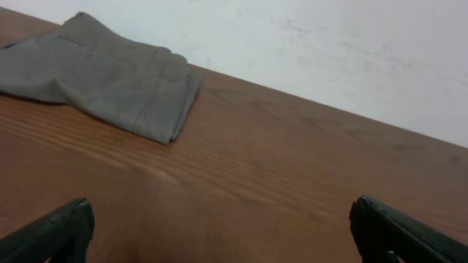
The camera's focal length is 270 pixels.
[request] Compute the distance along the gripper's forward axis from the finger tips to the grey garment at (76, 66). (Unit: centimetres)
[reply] 31.8
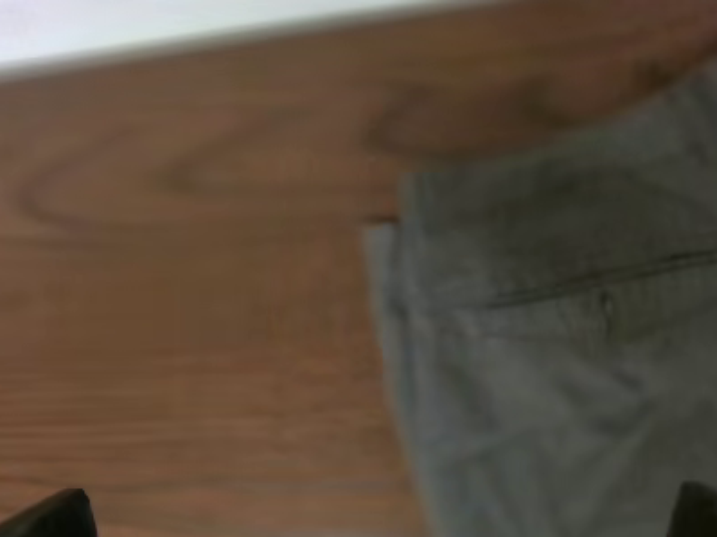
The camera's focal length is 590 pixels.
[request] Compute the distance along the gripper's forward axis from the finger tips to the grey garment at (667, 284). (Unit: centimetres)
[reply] 20.3
